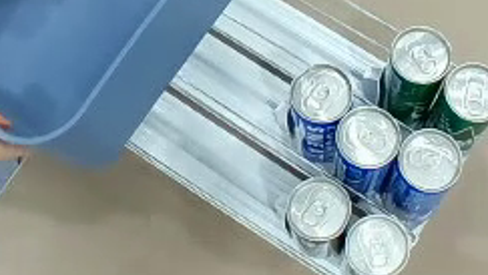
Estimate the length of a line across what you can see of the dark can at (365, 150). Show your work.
Physical size ≈ 4.7 cm
Endpoints: (336, 150), (396, 150)
Apparent size = 396 - 336 = 60 px
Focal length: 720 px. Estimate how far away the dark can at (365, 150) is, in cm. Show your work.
Depth = focal length * physical size / apparent size = 720 * 4.7 / 60 = 56.4 cm
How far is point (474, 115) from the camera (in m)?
0.570
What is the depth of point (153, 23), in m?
0.467
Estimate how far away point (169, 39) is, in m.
0.499
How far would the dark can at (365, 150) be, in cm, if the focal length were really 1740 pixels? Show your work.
Depth = focal length * physical size / apparent size = 1740 * 4.7 / 60 = 136.3 cm
